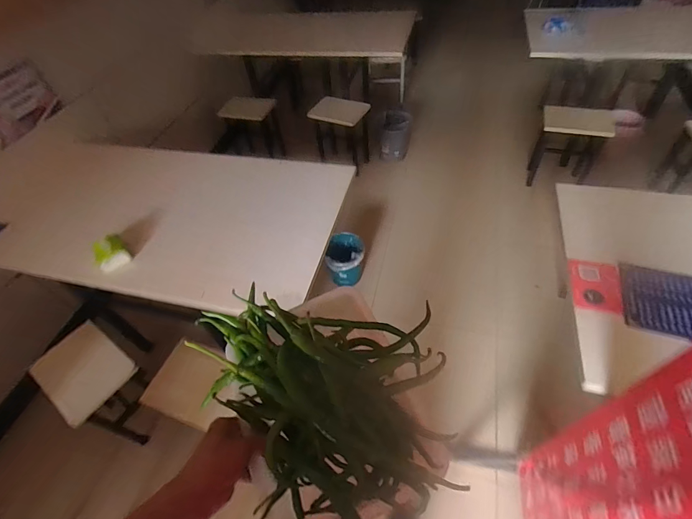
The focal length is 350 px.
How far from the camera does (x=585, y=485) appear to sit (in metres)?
0.79

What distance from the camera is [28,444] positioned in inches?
54.30

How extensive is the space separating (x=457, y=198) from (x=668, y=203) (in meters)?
1.25

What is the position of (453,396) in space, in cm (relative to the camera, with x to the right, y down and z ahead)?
(47.5, 60.4, 155.7)

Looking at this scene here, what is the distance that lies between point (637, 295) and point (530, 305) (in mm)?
810

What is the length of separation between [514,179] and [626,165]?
0.63 m

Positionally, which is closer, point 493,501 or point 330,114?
point 493,501

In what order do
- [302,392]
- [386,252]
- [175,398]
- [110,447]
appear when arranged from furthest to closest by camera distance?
[386,252] → [110,447] → [175,398] → [302,392]

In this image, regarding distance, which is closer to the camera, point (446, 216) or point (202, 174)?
point (202, 174)

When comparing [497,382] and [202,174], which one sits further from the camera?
[497,382]

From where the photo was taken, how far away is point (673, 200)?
1023 millimetres

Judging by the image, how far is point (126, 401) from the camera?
157.5 centimetres

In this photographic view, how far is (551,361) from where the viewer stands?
1.46 m

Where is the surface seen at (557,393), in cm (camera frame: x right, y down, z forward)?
(80.0, 50.6, 133.4)

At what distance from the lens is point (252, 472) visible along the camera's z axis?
0.41 m

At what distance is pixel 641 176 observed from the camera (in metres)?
2.15

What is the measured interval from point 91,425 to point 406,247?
5.495 ft

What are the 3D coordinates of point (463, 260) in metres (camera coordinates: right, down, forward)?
(0.664, 0.005, 1.991)

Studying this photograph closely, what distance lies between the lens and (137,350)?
64.35 inches

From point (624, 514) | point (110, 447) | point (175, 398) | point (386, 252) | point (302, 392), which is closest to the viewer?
point (302, 392)

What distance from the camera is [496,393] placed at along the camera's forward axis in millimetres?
1499

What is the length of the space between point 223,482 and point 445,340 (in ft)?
4.96

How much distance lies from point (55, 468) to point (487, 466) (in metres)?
1.68
